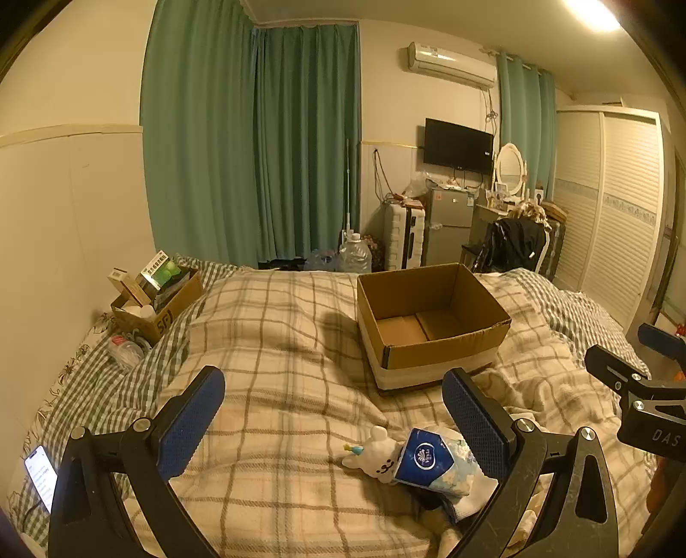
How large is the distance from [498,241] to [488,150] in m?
1.303

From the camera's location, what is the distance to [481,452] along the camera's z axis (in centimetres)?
6.8

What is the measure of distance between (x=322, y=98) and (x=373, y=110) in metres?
0.464

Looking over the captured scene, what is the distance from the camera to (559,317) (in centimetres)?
41.5

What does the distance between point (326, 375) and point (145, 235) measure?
773mm

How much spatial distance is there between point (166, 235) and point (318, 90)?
73.64 inches

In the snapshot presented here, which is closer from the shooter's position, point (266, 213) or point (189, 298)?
point (189, 298)

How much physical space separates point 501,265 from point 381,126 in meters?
1.560

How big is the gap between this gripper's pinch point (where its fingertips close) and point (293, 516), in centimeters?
15.0

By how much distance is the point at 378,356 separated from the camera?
0.349 m

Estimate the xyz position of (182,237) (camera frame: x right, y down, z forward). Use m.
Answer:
(-0.697, -0.259, 1.065)

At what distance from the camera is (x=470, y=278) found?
1.491 feet

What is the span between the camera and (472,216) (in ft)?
6.370

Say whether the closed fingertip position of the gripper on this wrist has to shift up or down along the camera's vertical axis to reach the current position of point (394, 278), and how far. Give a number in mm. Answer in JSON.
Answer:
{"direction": "up", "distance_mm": 62}

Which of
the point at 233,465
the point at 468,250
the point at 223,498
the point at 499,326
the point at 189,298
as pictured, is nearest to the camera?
the point at 223,498

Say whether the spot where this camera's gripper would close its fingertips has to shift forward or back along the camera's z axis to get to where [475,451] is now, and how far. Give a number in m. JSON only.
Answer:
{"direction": "back", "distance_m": 0.060}

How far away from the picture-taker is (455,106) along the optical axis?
1.813 meters

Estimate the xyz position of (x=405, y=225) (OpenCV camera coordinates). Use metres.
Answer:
(0.564, -0.526, 1.946)

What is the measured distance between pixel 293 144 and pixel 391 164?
2.970 feet

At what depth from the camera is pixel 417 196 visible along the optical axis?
2009 mm

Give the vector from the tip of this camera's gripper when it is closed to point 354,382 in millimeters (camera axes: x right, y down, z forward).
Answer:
(35, 107, 271)

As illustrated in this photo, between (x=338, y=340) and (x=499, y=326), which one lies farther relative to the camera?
(x=338, y=340)

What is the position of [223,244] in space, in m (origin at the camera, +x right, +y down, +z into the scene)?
(-0.705, -0.318, 1.578)

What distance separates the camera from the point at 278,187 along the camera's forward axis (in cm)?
224.4

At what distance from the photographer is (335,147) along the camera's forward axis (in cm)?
210.6

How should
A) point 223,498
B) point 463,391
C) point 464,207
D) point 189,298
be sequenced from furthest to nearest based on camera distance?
point 464,207 > point 189,298 > point 223,498 > point 463,391
